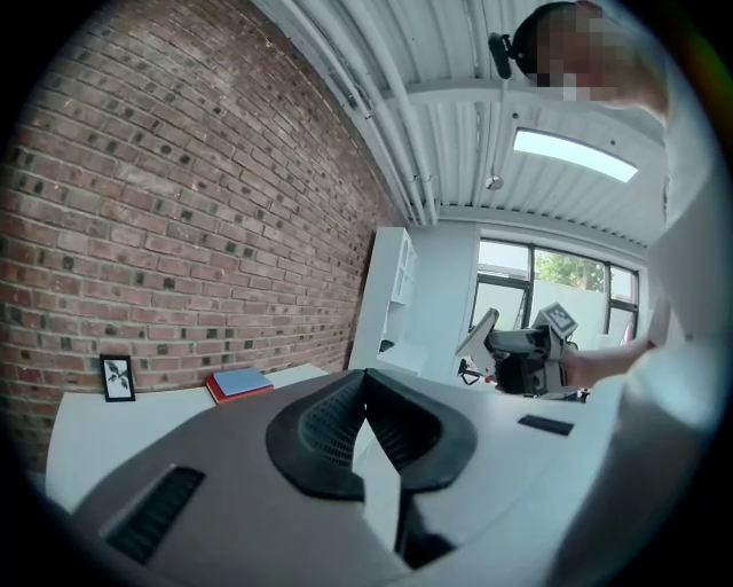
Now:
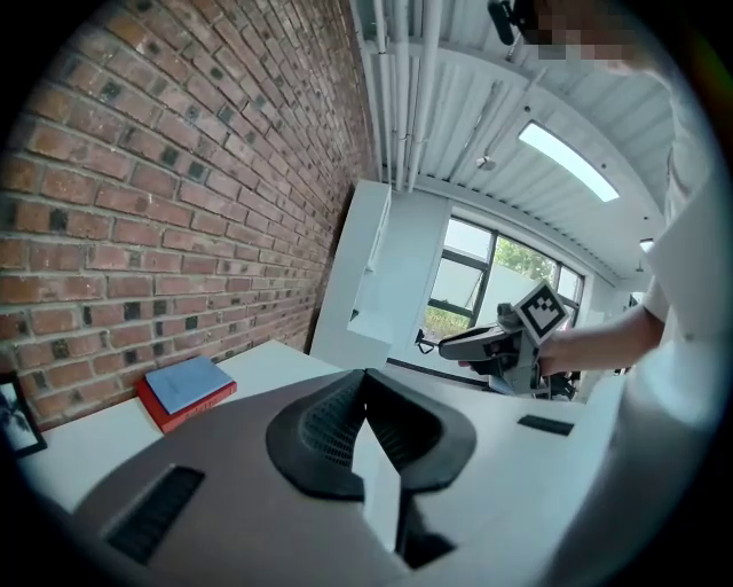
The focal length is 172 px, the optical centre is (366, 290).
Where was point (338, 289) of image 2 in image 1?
[367, 323]
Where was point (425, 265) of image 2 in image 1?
[461, 292]
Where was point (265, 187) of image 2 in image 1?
[295, 254]
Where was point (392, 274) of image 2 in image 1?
[428, 305]
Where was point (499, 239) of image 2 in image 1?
[539, 251]
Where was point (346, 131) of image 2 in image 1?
[357, 192]
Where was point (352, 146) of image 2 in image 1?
[366, 201]
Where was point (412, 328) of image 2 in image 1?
[454, 358]
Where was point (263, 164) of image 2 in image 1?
[292, 239]
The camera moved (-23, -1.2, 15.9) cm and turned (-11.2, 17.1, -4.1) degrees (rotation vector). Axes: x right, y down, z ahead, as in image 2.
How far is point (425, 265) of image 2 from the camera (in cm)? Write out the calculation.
In image 1: (461, 292)
Lens distortion: too large to triangulate
Estimated depth ~ 247.2 cm
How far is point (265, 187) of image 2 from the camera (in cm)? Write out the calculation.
In image 1: (295, 254)
Lens distortion: too large to triangulate
Estimated depth ~ 52.0 cm
